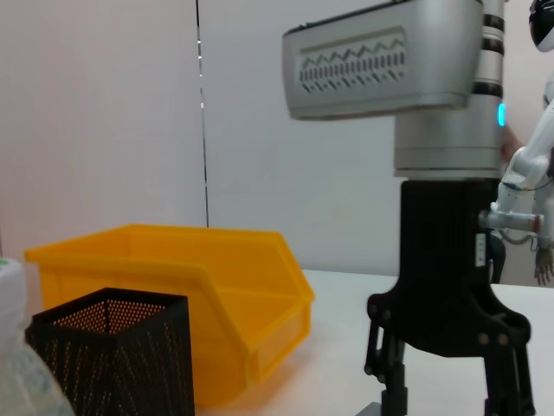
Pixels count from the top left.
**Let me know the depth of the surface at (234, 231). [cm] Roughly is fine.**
52 cm.

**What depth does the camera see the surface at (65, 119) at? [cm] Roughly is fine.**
59 cm.

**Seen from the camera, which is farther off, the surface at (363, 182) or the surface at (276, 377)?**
The surface at (363, 182).

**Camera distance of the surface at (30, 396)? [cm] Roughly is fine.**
16 cm.

